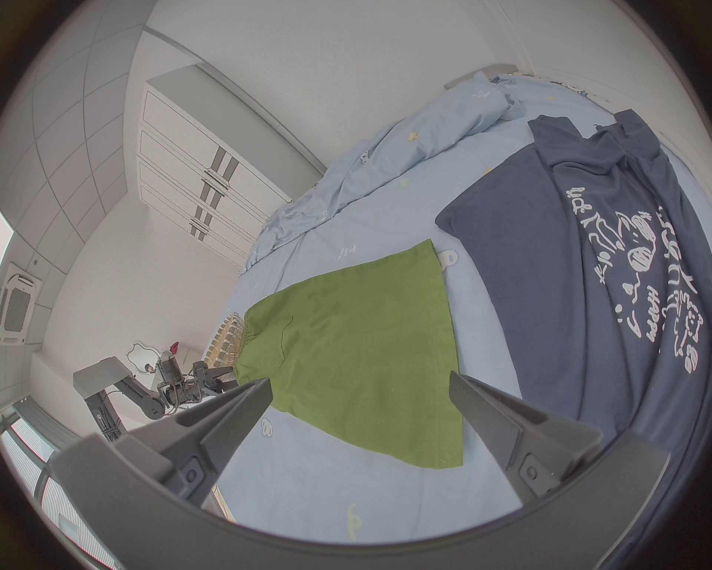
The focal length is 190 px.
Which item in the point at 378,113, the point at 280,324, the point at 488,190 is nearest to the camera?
the point at 488,190

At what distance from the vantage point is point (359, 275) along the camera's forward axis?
0.324m

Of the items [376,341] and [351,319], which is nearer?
[376,341]

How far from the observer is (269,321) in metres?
0.430

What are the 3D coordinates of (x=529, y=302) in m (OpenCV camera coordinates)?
(0.171, 0.016, 0.148)

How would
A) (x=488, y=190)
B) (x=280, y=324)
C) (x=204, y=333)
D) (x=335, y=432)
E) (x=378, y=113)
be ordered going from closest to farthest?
(x=335, y=432)
(x=488, y=190)
(x=280, y=324)
(x=378, y=113)
(x=204, y=333)

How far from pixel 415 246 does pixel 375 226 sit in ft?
0.538

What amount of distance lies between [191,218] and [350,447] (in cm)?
244.7

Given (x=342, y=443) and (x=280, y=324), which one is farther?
(x=280, y=324)

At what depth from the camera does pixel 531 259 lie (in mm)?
162

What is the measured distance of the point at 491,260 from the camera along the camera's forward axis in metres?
0.196

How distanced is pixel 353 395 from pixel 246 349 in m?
0.305

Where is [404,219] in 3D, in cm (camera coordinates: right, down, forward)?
(9.5, -12.9, 35.8)

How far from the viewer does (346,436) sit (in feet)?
0.602

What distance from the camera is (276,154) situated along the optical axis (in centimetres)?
123.1

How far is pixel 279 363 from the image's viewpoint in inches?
13.14

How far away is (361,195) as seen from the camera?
0.543m

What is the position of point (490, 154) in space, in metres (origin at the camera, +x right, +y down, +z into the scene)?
(0.264, -0.255, 0.281)

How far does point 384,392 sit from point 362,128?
162.9 cm

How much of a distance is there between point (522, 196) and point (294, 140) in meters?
1.734

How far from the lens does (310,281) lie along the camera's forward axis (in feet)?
1.226

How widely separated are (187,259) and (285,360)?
9.094ft

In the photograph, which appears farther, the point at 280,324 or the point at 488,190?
the point at 280,324
